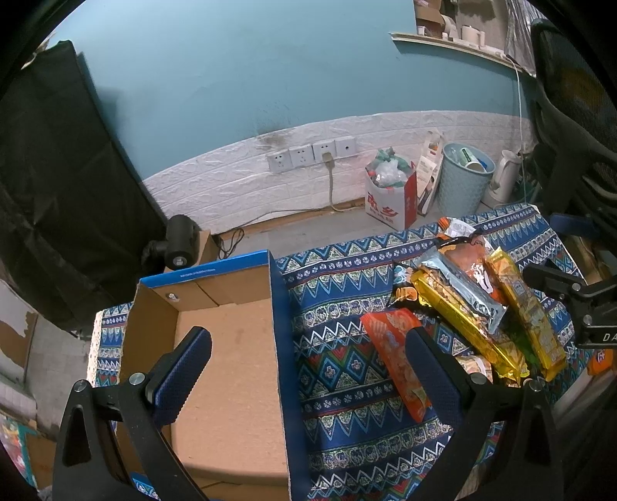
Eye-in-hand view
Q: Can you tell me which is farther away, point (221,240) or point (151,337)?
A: Point (221,240), by depth.
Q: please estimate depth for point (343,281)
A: Somewhere near 36.7 cm.
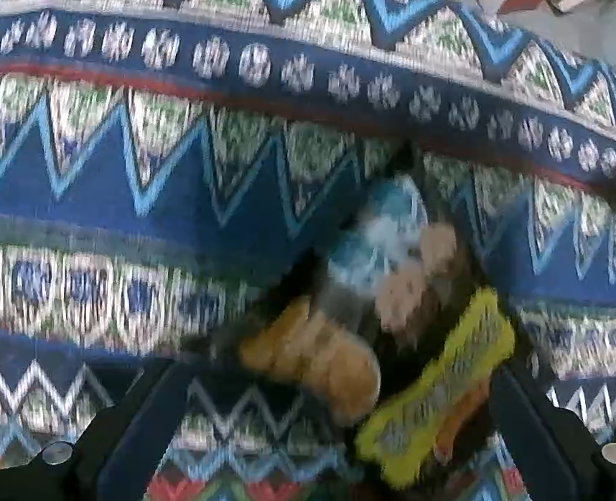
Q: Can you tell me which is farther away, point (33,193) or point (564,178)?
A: Point (564,178), by depth.
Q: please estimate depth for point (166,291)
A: Somewhere near 12.8 cm.
